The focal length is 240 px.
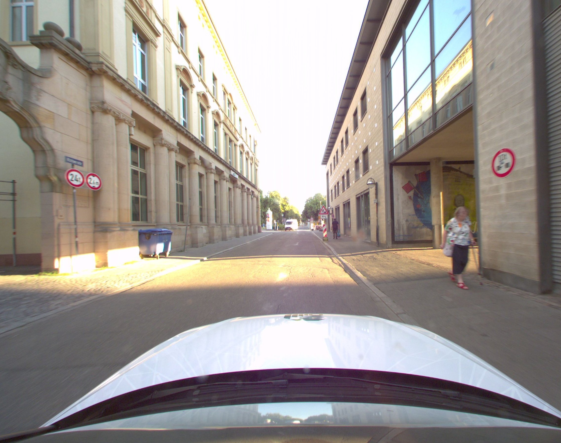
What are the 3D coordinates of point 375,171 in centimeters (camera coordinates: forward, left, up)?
(1292, -532, 277)

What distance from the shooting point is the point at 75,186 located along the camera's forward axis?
837 cm

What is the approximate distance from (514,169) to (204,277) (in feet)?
26.1

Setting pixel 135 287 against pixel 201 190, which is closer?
pixel 135 287

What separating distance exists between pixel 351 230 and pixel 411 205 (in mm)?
8666

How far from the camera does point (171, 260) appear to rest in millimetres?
11092

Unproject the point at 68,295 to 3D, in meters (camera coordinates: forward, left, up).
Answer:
(6.18, 5.06, -1.76)

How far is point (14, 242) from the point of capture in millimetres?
9564

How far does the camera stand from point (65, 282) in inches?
289

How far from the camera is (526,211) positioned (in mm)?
4006

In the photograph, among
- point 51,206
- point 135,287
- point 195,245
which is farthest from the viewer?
point 195,245

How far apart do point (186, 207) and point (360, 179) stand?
12.0m

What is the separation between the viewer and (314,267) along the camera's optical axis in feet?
27.6

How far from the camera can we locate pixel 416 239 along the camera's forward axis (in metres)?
11.3

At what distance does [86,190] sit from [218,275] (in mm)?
5741

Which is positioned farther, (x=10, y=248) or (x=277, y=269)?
(x=10, y=248)

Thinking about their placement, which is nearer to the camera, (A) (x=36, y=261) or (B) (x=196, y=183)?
(A) (x=36, y=261)

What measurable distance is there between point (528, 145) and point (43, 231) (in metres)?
14.3

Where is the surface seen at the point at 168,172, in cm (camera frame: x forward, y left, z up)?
(1369, 607, 265)

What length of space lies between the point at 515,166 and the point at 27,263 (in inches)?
584

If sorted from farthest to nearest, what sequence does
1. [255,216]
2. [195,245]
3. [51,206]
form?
[255,216]
[195,245]
[51,206]

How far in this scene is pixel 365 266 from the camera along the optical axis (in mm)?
7916

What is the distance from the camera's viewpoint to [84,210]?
8928mm
